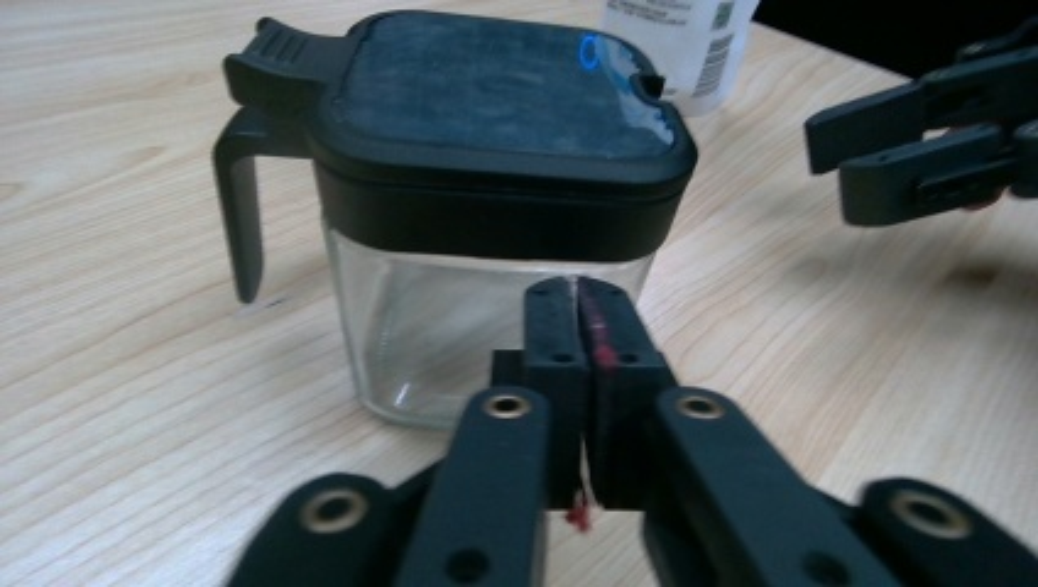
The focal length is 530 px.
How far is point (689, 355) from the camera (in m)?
0.18
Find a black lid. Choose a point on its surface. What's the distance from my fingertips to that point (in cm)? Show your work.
Where the fingertips would meet: at (564, 329), depth ≈ 11.4 cm
Black lid: at (488, 135), depth ≈ 9.6 cm
Ahead = object depth − fingertip depth = 9.6 − 11.4 = -1.8 cm
Right of the fingertips ≈ -1.5 cm
Down from the fingertips ≈ -3.6 cm
Straight-line distance = √(ahead² + right² + down²) = √((-1.8)² + (-1.5)² + (-3.6)²) = 4.3 cm
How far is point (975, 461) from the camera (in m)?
0.16
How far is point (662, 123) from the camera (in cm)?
10.7
